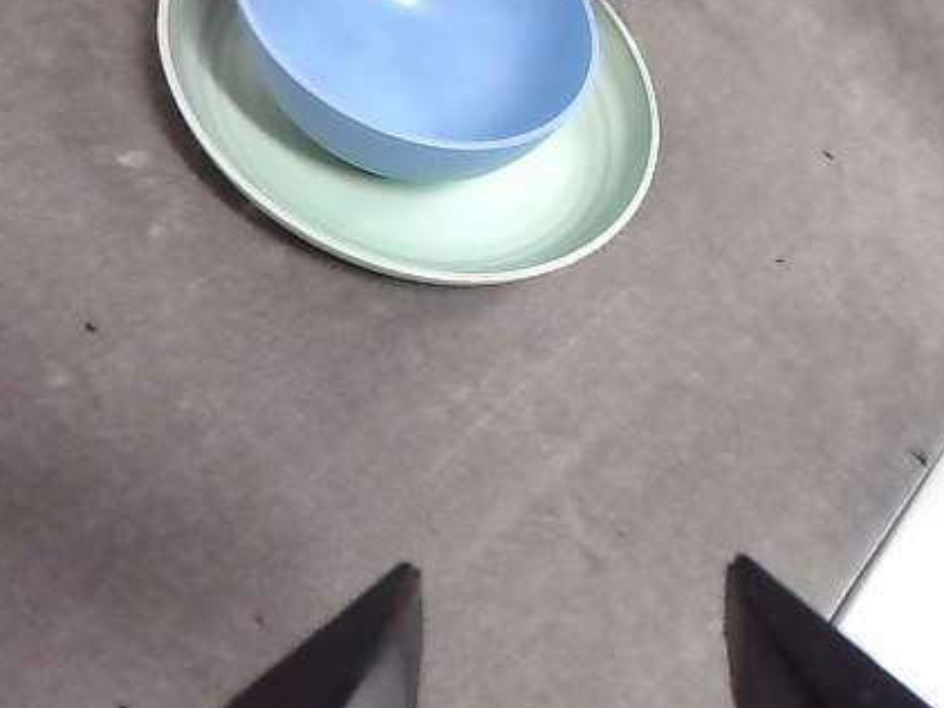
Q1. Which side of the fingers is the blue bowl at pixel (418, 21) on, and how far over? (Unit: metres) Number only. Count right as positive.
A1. -0.07

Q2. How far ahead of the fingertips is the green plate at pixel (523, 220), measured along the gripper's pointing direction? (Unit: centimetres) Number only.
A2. 30

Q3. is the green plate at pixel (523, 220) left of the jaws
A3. yes

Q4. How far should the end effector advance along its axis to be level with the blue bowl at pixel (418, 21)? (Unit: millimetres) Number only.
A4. 353

